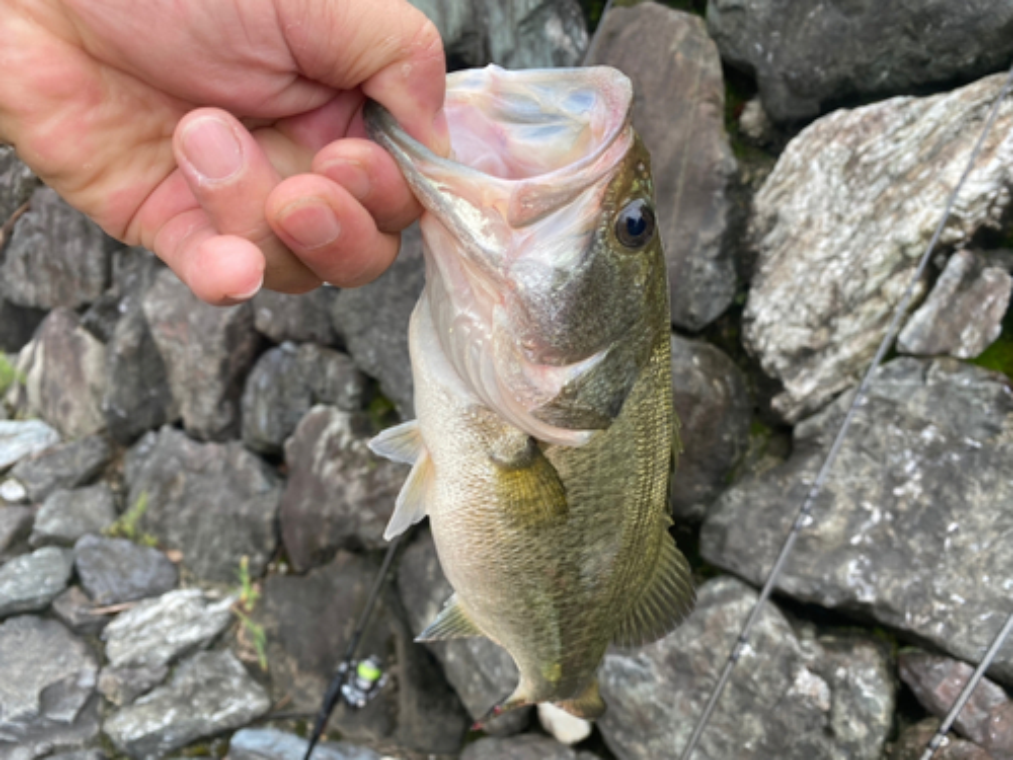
Operator: Tell me the distance from the viewpoint to the largemouth bass. Measure in m. Digits only.
Robot: 0.286
Operator: how far away is the small plant @ 246,619 from the camera in this shot
Measure in m. Digits only.
Robot: 0.606
Operator: I want to know how far point 106,298 is from the camera. Measure in m. Digits only.
Robot: 0.699
Operator: In this picture, how far from the camera is point 11,29? Measure in m. Digits only.
Robot: 0.280
Operator: Depth estimate for point 858,534, please. Measure in m. Digits only.
Robot: 0.405
